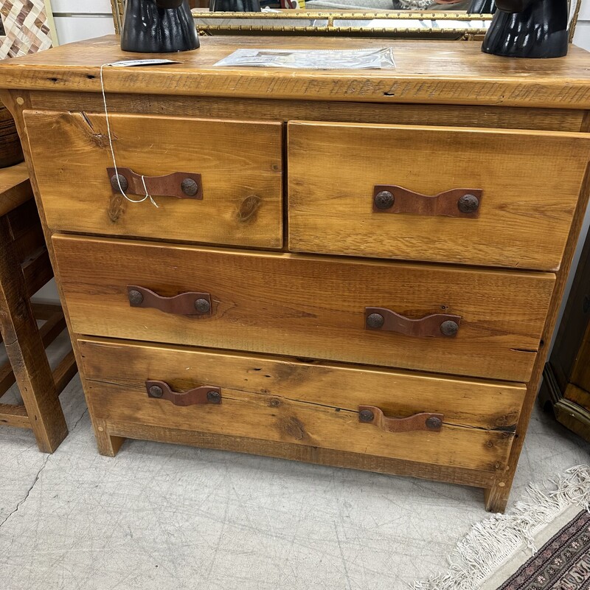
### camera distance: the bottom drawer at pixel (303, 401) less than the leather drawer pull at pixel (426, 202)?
No.

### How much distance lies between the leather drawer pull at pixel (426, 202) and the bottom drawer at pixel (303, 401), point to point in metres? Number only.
0.49

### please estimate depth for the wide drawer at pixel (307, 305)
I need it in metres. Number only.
1.48

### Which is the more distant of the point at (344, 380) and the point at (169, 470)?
point at (169, 470)

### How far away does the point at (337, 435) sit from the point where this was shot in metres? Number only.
1.62

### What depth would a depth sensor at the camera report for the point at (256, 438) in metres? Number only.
1.68

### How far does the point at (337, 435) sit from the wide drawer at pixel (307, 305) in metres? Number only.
0.31

